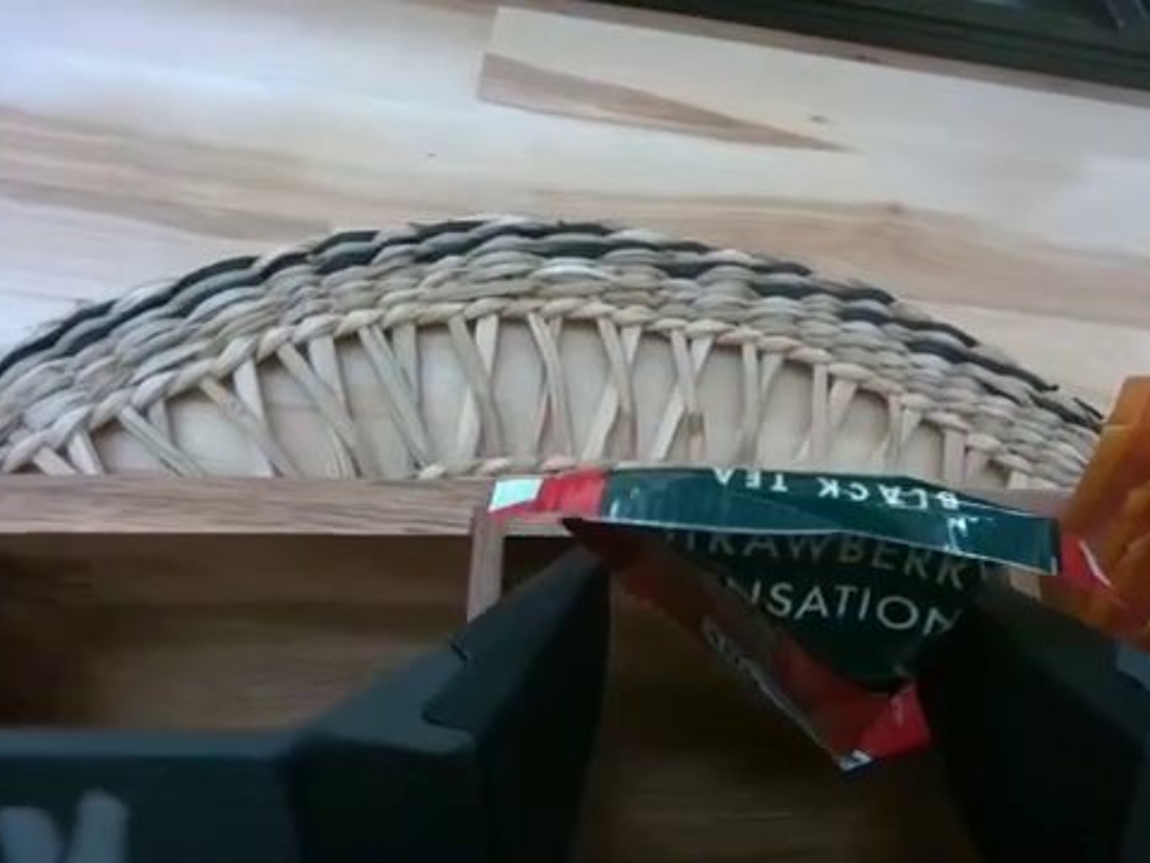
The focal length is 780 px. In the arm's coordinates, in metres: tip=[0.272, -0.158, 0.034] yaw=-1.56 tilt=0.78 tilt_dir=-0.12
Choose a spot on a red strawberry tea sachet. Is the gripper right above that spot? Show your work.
Red strawberry tea sachet: pixel (799, 588)
Where the gripper would land: (756, 568)
Offset right in the picture: about -0.002 m
Offset up in the picture: about -0.009 m
Picture right, in the arm's axes = (cos(yaw), sin(yaw)) = (cos(-1.56), sin(-1.56)) = (0.011, -1.000)
Picture up, in the arm's axes = (-sin(yaw), cos(yaw)) = (1.000, 0.011)
Move = offset right * picture right + offset up * picture up = -0.002 * (0.011, -1.000) + (-0.009) * (1.000, 0.011) = (-0.009, 0.002) m
Goal = tip + move = (0.272, -0.158) + (-0.009, 0.002) = (0.263, -0.156) m
Distance to move = sqrt((-0.009)^2 + 0.002^2) = 0.009 m
Lined up (within 0.02 m)? 0.009 < 0.02, so yes
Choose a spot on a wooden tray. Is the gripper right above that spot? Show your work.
Wooden tray: pixel (176, 588)
Where the gripper would land: (756, 568)
Offset right in the picture: about -0.087 m
Offset up in the picture: about 0.000 m
Picture right, in the arm's axes = (cos(yaw), sin(yaw)) = (cos(-1.56), sin(-1.56)) = (0.011, -1.000)
Picture up, in the arm's axes = (-sin(yaw), cos(yaw)) = (1.000, 0.011)
Move = offset right * picture right + offset up * picture up = -0.087 * (0.011, -1.000) + 0.000 * (1.000, 0.011) = (-0.001, 0.087) m
Goal = tip + move = (0.272, -0.158) + (-0.001, 0.087) = (0.271, -0.071) m
Distance to move = sqrt((-0.001)^2 + 0.087^2) = 0.087 m
Lined up (within 0.02 m)? 0.087 >= 0.02, so no
